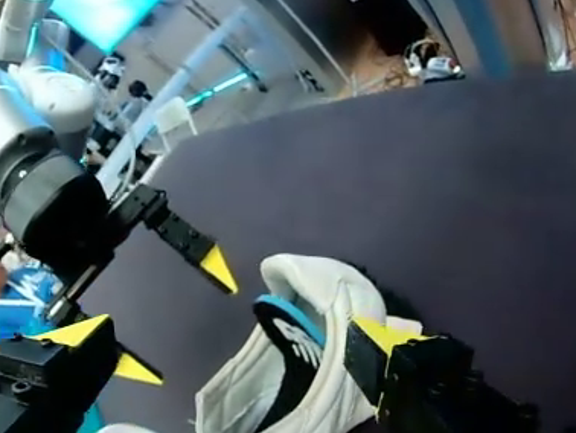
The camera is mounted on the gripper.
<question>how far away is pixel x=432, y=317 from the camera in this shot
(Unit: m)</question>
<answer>approximately 0.224 meters</answer>
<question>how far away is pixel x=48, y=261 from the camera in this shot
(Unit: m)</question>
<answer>approximately 0.169 meters</answer>
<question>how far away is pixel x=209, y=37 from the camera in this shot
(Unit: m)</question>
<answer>approximately 2.366 meters</answer>
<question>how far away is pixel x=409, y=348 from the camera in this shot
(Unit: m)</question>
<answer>approximately 0.075 meters</answer>
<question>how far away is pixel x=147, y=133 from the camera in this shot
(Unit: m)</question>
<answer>approximately 2.146 meters</answer>
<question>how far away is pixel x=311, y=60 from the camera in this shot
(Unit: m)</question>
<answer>approximately 1.860 meters</answer>
